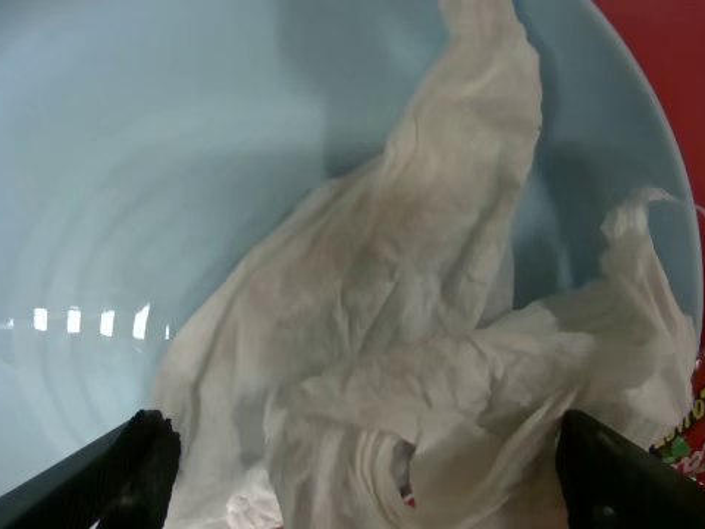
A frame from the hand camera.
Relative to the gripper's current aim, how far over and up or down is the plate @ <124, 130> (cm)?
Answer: left 4.9 and up 5.5
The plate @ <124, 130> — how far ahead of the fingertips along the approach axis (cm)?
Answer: 2.8
